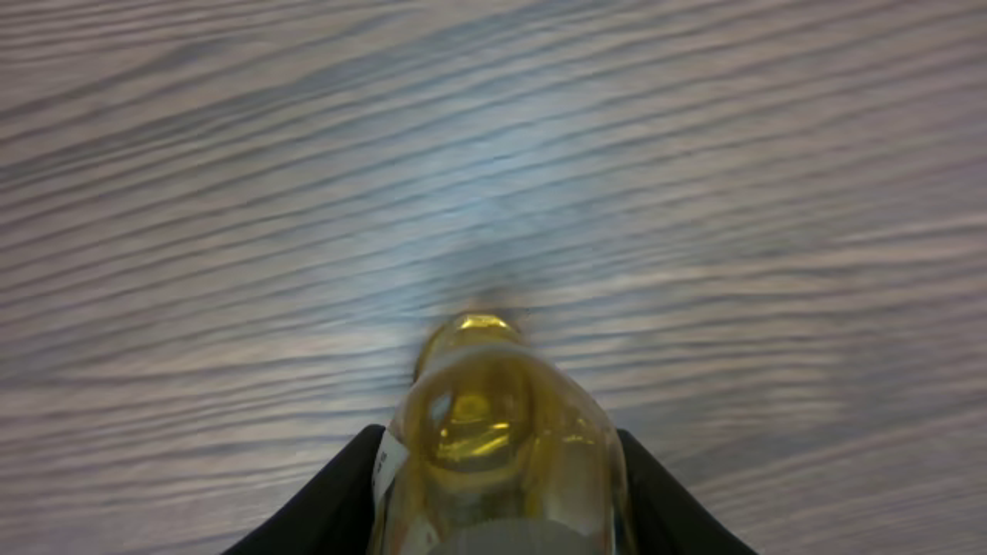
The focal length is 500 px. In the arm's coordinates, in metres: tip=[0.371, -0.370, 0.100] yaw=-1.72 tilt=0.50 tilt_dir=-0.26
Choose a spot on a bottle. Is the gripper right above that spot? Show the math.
Bottle: pixel (501, 475)
Where the gripper would land: (490, 455)
Error right in the image ≈ 0.001 m
Error up in the image ≈ 0.002 m
Image right, in the arm's axes = (cos(yaw), sin(yaw)) = (cos(-1.72), sin(-1.72)) = (-0.149, -0.989)
Image up, in the arm's axes = (-sin(yaw), cos(yaw)) = (0.989, -0.149)
Move = error right * image right + error up * image up = 0.001 * (-0.149, -0.989) + 0.002 * (0.989, -0.149) = (0.002, -0.001) m
Target = tip + move = (0.371, -0.370) + (0.002, -0.001) = (0.373, -0.371) m
Distance to move = sqrt(0.002^2 + (-0.001)^2) = 0.002 m
Lined up (within 0.02 m)? 0.002 < 0.02, so yes
